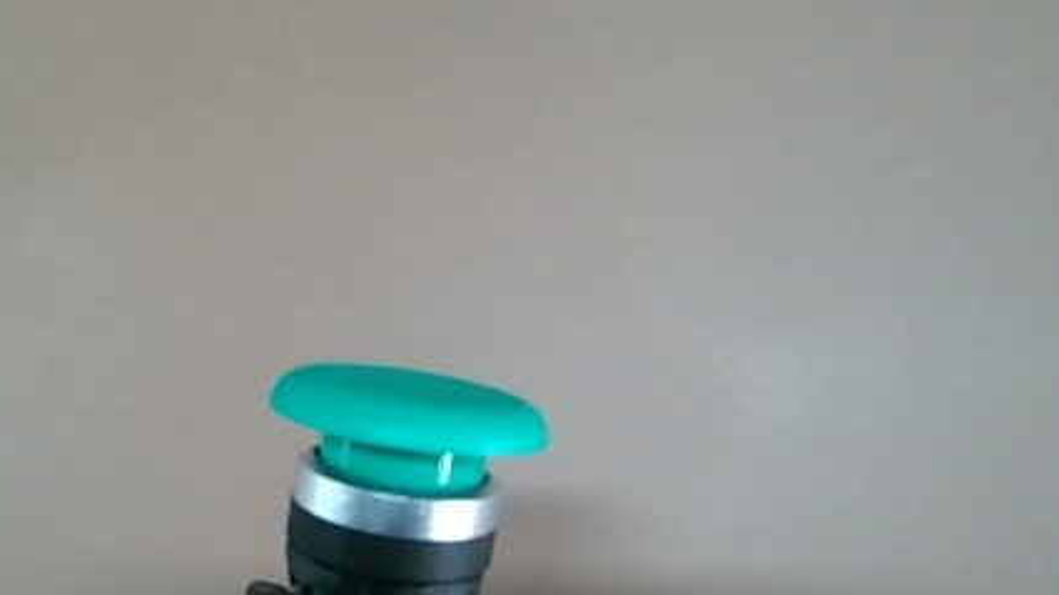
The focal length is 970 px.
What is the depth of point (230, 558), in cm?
30.8
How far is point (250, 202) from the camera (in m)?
0.318
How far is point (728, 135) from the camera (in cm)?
29.0
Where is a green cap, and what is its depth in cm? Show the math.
Position in the image: (404, 431)
Endpoints: (282, 414), (536, 450)
Size in the image = sqrt((536 - 282)^2 + (450 - 414)^2) = 257 px
True size: about 3.6 cm
Depth = focal length * true size / size in the image = 970 * 3.6 / 257 = 13.6 cm
